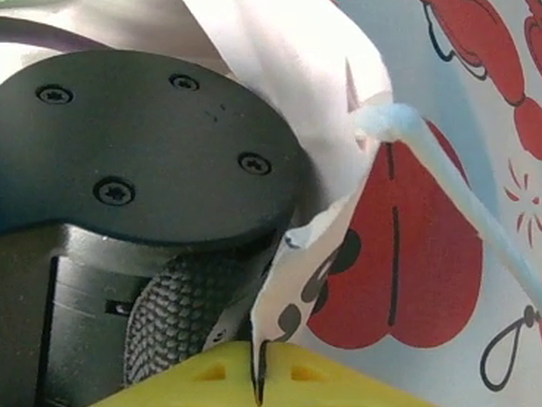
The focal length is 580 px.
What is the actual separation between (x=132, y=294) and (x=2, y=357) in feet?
0.076

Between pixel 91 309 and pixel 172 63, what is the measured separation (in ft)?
0.176

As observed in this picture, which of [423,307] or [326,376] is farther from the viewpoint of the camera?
[423,307]

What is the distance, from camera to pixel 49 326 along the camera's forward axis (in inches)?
3.61

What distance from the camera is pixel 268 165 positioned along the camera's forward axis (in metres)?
0.102

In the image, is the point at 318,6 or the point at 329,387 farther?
the point at 318,6

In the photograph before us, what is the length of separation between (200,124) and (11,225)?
4.0cm

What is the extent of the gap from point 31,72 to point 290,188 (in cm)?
5.2

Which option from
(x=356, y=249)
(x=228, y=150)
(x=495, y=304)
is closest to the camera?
(x=228, y=150)

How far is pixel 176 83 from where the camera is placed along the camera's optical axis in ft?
0.371

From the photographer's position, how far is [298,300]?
96mm

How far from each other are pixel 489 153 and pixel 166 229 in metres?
0.126

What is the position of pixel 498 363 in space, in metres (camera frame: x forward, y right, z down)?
(0.153, 0.059, 0.041)

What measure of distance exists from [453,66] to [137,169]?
120 mm

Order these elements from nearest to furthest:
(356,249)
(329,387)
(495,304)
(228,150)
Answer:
1. (329,387)
2. (228,150)
3. (356,249)
4. (495,304)

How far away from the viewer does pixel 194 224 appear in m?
0.085

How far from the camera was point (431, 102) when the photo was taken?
0.163 meters

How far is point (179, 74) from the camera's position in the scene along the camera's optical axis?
0.115 meters

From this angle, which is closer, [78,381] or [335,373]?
[335,373]

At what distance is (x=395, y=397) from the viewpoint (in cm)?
7.4

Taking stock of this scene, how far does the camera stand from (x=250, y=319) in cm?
8.5

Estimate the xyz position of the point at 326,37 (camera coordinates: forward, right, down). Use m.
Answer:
(0.105, 0.010, -0.031)

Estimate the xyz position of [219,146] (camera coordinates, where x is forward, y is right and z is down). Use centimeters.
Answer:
(10.1, -0.9, -1.0)
